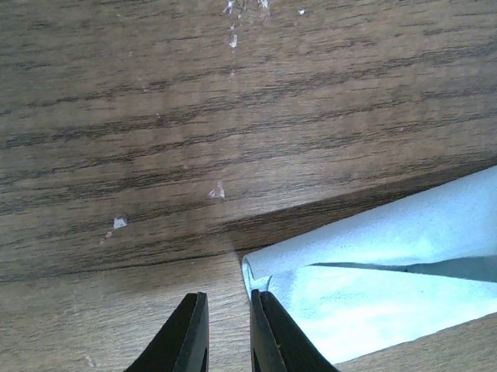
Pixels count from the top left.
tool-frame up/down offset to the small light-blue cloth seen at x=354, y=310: Down: 0.025 metres.
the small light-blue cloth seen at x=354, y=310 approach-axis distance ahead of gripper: 0.025 metres.
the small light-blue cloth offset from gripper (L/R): Right: 0.048 metres.
